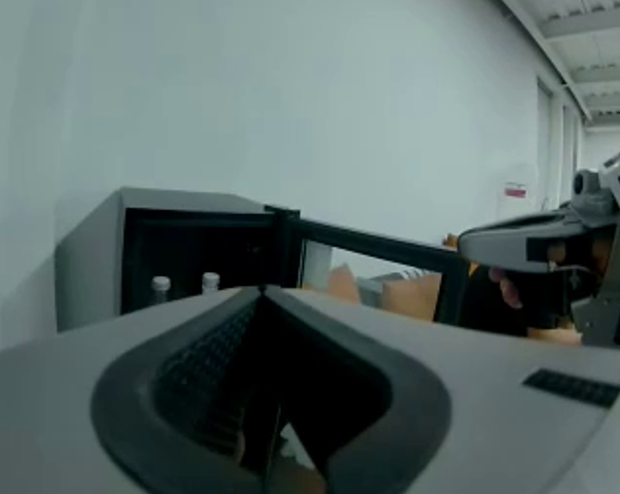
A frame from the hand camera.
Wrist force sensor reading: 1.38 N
I'd like the distance from the camera to the point seen at (181,244).
Around 64.2 cm.
If you measured straight from the point at (108,240) to the point at (173,57) with a ruler, what would you get?
Roughly 60.7 cm in a straight line.
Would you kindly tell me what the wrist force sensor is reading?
It reads 1.38 N.
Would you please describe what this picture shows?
A wrist or gripper camera looks past a grey gripper housing at an open, dark-lined cabinet holding two capped bottles, with another piece of robotic equipment on the right and a pale wall behind.
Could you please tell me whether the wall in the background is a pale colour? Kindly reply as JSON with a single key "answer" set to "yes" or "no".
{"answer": "yes"}
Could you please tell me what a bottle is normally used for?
A bottle is normally used for holding liquids, such as drinks.
What's the distance from my viewpoint to the point at (130,342)?
I'd estimate 7.6 cm.
What is the Euclidean distance between the point seen at (181,244) and the point at (130,342)?
~61.5 cm
